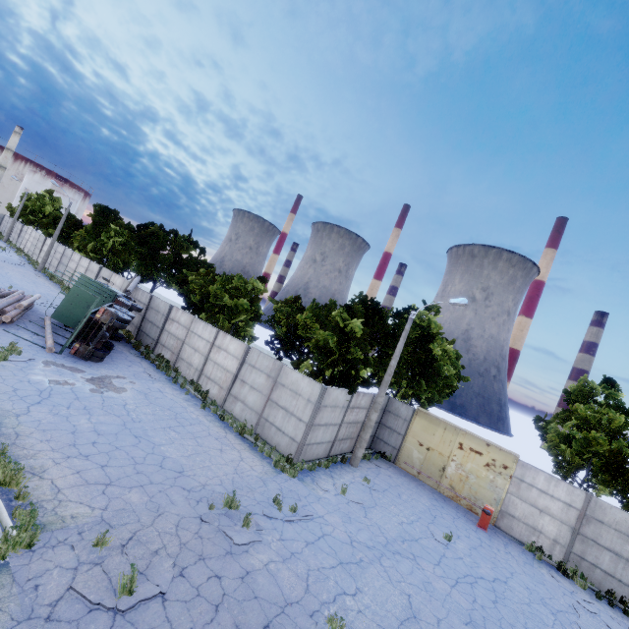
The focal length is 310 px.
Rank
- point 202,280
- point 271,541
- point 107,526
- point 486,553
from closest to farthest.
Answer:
point 107,526 → point 271,541 → point 486,553 → point 202,280

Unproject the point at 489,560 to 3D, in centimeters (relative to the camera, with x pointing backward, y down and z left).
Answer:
(-1278, 1001, -713)

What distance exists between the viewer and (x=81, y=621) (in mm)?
5223

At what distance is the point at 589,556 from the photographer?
47.3ft

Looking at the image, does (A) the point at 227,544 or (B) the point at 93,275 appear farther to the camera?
(B) the point at 93,275

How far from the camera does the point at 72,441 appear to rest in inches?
377

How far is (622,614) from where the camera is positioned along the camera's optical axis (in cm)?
1283

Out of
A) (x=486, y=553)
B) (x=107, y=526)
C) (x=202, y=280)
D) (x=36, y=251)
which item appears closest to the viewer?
(x=107, y=526)

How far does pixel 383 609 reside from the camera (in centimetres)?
805

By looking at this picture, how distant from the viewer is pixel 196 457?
11.5 m

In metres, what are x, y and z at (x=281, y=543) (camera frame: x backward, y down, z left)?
(-8.94, 6.49, 0.94)

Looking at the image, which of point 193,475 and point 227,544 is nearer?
point 227,544

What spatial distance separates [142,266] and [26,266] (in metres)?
17.4

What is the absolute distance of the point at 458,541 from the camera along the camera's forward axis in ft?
43.8

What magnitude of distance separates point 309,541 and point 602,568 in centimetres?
1462

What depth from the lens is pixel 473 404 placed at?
7369cm

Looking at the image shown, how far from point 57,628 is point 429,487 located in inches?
706

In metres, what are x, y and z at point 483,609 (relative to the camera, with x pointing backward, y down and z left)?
(-9.62, 9.04, -5.16)

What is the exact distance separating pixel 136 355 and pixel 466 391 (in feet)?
243

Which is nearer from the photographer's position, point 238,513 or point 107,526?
point 107,526

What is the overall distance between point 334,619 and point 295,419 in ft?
26.4

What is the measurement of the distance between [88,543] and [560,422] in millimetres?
33329

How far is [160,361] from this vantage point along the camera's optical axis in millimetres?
20125
